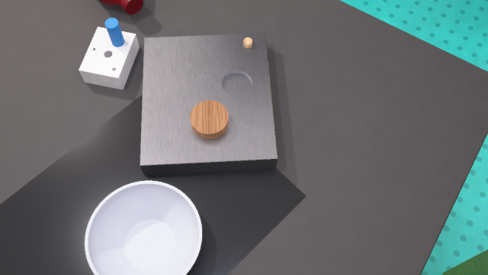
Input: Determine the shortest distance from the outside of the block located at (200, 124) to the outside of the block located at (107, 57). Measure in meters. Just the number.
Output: 0.014
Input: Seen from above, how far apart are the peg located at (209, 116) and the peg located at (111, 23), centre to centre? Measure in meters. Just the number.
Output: 0.183
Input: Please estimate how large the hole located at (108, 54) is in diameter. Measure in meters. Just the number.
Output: 0.012
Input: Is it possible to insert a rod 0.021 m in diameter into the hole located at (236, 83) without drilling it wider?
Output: yes
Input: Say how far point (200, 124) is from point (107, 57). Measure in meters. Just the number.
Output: 0.185
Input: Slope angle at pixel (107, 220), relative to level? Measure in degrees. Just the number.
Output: 52
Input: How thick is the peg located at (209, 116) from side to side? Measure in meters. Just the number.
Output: 0.049
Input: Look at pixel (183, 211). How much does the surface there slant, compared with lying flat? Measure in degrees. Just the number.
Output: 53
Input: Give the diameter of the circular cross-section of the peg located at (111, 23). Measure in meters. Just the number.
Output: 0.018
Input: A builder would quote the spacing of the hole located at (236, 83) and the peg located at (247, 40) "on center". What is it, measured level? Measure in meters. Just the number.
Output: 0.066
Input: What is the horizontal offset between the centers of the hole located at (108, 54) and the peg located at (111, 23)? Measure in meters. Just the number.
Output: 0.024
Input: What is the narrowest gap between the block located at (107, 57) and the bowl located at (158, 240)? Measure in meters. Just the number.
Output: 0.160
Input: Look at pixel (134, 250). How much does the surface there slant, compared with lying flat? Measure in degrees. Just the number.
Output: 0
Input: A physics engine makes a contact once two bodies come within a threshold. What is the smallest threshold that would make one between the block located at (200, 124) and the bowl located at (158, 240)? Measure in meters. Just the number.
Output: 0.027
